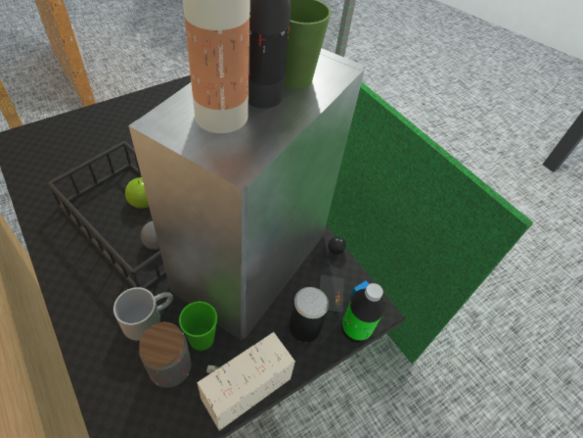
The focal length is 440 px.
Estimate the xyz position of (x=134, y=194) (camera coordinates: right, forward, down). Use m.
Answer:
(-0.380, 1.036, -0.059)

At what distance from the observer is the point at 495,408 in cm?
152.5

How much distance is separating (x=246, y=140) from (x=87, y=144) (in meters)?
0.815

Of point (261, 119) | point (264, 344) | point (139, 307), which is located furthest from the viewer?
point (139, 307)

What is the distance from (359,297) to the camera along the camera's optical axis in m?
0.843

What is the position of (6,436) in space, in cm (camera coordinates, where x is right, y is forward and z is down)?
(-44.6, 66.8, 34.0)

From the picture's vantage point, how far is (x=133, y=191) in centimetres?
103.6

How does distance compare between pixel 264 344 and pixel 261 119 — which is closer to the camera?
pixel 261 119

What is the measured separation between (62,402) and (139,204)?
1.874ft

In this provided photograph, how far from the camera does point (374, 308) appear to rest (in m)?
0.830

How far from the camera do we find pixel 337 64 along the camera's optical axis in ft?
2.371

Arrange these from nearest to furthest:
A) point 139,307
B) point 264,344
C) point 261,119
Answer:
point 261,119 < point 264,344 < point 139,307

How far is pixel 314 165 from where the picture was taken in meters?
0.738

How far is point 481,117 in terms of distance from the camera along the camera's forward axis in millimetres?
2501

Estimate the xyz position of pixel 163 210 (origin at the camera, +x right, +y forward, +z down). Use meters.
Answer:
(-0.209, 0.702, -0.015)

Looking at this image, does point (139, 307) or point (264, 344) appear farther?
point (139, 307)

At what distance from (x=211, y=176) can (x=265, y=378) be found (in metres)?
0.396

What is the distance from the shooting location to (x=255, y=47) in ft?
1.843

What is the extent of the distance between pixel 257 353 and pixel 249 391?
0.221 feet

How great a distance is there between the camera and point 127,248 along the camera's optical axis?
39.89 inches

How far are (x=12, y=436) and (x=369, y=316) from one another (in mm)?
637

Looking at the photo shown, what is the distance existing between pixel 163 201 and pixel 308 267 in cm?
44.6
